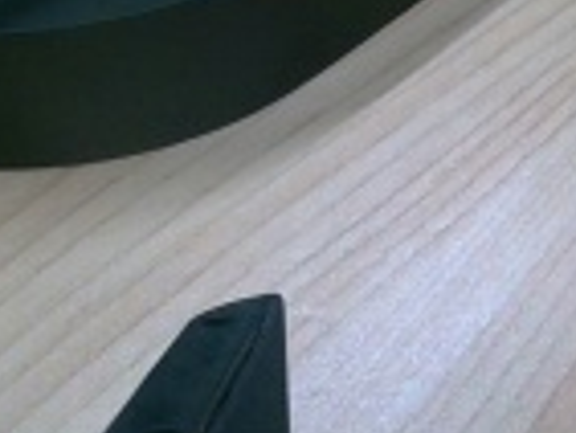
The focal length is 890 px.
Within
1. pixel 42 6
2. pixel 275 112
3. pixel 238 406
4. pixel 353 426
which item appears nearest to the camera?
pixel 238 406

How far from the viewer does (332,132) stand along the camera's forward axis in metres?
0.180

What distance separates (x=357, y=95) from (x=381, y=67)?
0.41 inches

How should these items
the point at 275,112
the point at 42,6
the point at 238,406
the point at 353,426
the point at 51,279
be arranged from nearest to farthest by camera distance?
the point at 238,406 < the point at 353,426 < the point at 51,279 < the point at 275,112 < the point at 42,6

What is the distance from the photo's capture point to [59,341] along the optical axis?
0.152m

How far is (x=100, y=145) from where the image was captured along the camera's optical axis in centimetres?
17.7

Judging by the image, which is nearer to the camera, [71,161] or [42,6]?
[71,161]

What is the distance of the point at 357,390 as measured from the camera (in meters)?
0.140

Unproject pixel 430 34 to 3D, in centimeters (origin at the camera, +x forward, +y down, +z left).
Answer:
(19.9, -4.0, -3.2)

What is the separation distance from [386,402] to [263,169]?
0.186 feet

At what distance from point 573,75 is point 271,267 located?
80 mm

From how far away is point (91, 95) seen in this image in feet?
0.557

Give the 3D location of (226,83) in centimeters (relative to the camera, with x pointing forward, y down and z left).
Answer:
(17.8, -2.5, 1.1)

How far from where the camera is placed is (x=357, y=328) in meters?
0.148

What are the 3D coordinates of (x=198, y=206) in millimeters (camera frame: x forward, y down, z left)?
(170, -1, 16)

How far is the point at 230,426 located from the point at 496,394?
0.234 ft

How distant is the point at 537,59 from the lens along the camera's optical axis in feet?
0.627

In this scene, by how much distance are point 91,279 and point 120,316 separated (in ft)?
0.033

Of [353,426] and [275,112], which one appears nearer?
[353,426]

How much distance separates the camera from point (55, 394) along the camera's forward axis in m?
0.145

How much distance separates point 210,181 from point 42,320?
0.133ft

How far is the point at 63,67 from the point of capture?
6.48 inches
